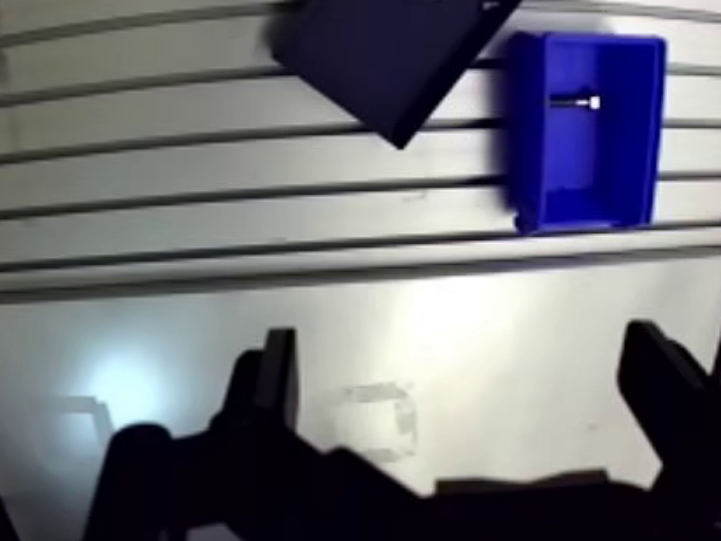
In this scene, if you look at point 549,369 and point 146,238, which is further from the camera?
point 549,369

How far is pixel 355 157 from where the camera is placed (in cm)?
54.2

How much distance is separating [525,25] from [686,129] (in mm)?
186

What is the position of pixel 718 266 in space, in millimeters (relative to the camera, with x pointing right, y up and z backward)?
(361, 4, -610)

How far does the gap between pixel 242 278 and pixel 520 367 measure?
275mm

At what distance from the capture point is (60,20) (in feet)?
1.534

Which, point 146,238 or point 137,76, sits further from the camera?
point 146,238

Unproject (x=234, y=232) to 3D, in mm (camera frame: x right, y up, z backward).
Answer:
(-106, 32, -559)

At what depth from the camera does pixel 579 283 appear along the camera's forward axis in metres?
0.600

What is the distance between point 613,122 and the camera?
53.5 centimetres

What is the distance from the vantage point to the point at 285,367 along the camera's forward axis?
145mm

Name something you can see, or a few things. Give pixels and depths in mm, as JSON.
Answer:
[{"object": "tray", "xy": [376, 51], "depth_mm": 502}, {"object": "blue bin", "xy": [628, 164], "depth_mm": 523}]

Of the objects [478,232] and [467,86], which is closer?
[467,86]

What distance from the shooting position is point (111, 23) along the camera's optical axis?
1.578 feet

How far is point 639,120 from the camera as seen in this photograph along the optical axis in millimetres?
498

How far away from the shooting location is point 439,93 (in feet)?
1.650

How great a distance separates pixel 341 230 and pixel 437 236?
0.279 feet

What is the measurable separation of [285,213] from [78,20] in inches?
9.22
